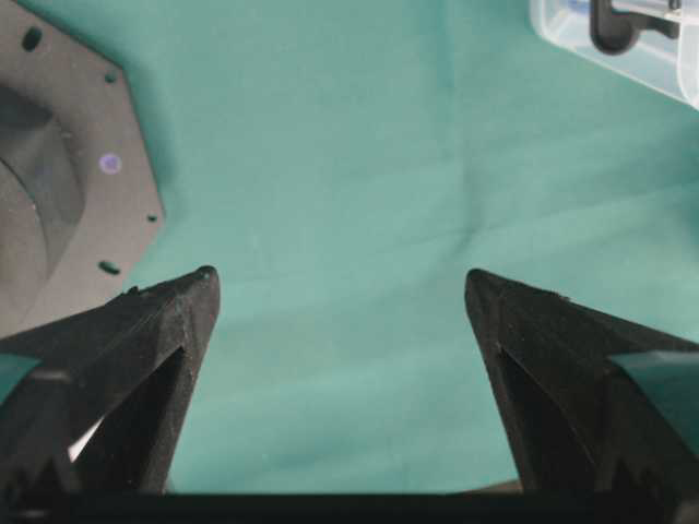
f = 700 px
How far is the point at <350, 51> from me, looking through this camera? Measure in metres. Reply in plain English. The distance from the camera to the point at <350, 51> comes out to 0.381 m.
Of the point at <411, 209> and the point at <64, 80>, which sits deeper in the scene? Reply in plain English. Depth comparison of the point at <411, 209> and the point at <64, 80>: the farther is the point at <411, 209>.
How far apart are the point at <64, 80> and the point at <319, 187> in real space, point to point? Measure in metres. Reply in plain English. The point at <319, 187> lies at a distance from the point at <64, 80> of about 0.150 m.
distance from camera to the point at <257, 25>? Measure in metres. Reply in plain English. The camera is separated from the point at <257, 25> by 0.366 m.
